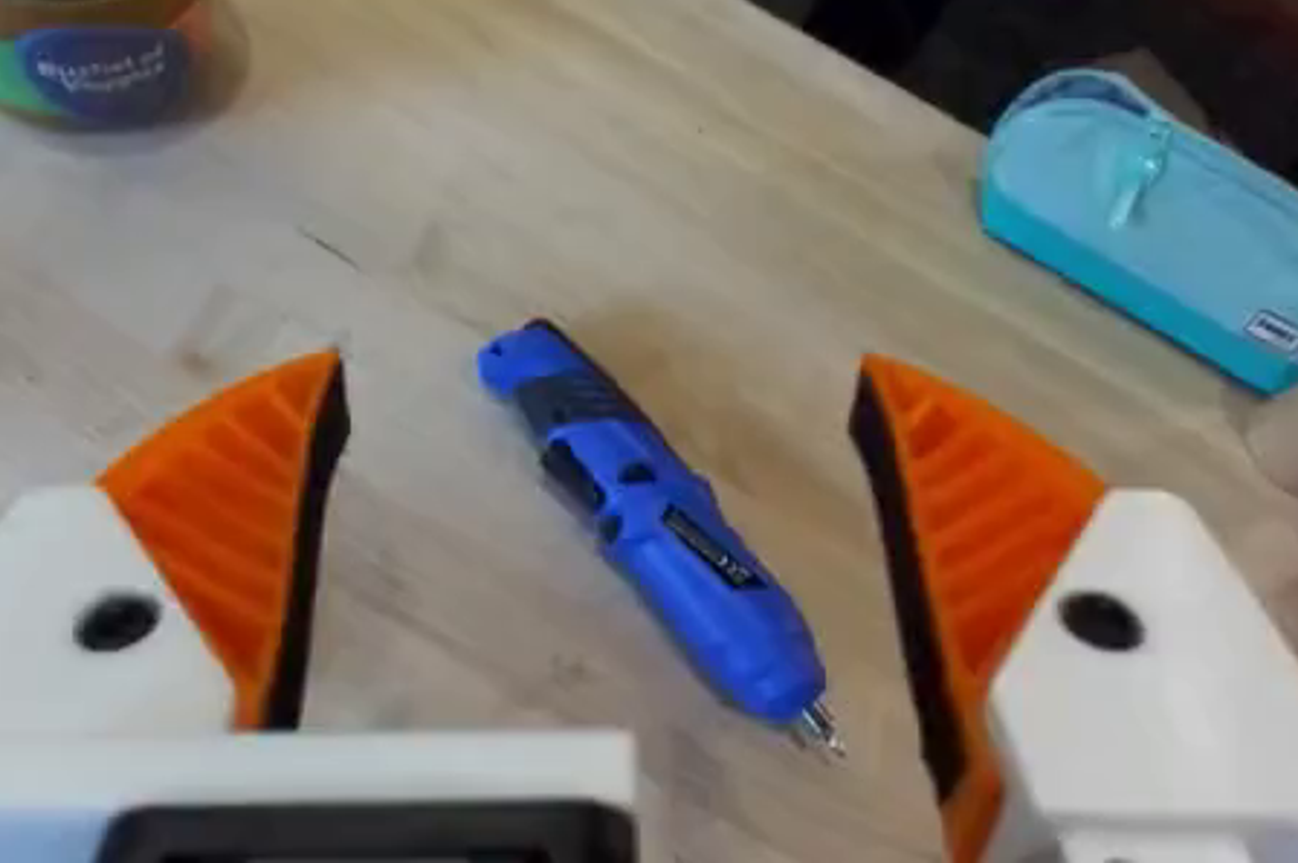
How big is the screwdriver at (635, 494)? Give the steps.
True size ≈ 22.5 cm
Edge pixels: (506, 330), (835, 747)
Size in the image = sqrt((835 - 506)^2 + (747 - 330)^2) = 531 px
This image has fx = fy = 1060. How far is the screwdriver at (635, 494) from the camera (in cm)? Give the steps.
Distance from the camera = focal length * true size / size in the image = 1060 * 22.5 / 531 = 44.9 cm
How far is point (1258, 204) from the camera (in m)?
0.56
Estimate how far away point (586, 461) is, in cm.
44.1
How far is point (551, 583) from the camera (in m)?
0.45
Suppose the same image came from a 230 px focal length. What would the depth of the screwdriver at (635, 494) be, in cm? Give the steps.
Distance from the camera = focal length * true size / size in the image = 230 * 22.5 / 531 = 9.7 cm
